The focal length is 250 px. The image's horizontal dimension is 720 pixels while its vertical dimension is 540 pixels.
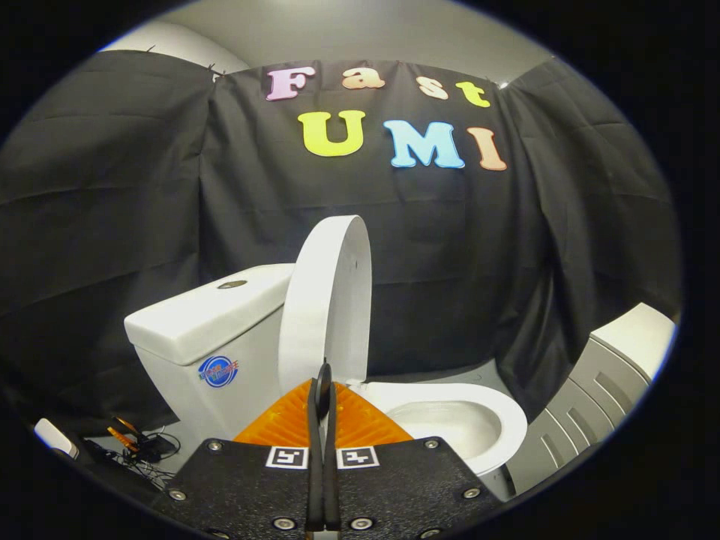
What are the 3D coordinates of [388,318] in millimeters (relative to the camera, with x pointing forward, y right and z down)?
(1123, 135, 256)

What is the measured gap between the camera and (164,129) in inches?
25.64

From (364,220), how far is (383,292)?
0.38 metres

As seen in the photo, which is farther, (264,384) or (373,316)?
(373,316)

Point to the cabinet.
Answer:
(598, 390)

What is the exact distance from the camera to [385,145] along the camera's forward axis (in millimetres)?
1066

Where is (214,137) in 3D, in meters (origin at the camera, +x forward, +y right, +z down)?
(0.910, -0.700, -0.790)

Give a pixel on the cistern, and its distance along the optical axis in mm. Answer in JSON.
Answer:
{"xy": [208, 319], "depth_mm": 213}

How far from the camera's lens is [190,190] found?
0.86 meters

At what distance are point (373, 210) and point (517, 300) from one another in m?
0.96

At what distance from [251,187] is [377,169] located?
1.939 feet

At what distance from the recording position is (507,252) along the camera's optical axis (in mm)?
1157

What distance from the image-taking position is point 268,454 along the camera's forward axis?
0.06 meters

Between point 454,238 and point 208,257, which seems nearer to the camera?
point 208,257

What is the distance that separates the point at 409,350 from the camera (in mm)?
1156

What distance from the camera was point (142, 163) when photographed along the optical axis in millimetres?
599

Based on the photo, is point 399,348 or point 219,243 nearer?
point 219,243

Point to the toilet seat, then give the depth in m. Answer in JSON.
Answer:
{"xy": [500, 421], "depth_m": 0.344}

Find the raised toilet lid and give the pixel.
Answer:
(325,300)

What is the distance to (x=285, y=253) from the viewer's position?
3.486 feet

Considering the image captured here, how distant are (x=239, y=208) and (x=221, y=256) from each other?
26.6 cm
